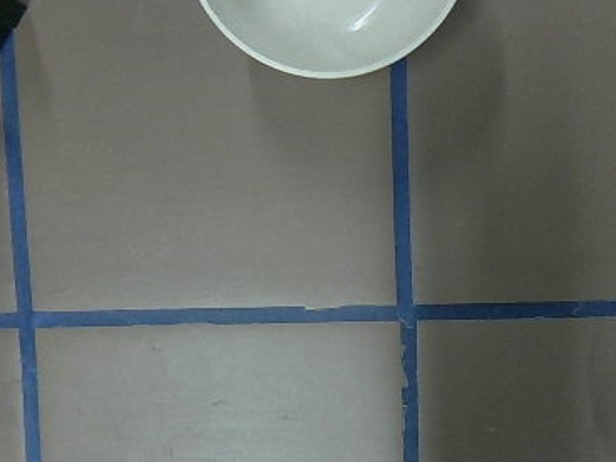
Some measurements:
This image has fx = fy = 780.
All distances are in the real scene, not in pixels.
> How far is it from the spot at 181,87 over to the spot at 231,282? Tell me briefly.
Approximately 12.3 centimetres.
> How far is it from the spot at 613,218 over to the spot at 554,275? Tell me briefly.
Approximately 4.9 centimetres.
> How far is it from the spot at 72,235 over to the spot at 200,14? Tell me briefly.
Approximately 15.7 centimetres.
> If I'm looking through this camera, how far away is the spot at 554,275? Tell me briefly.
Depth: 46.8 centimetres.
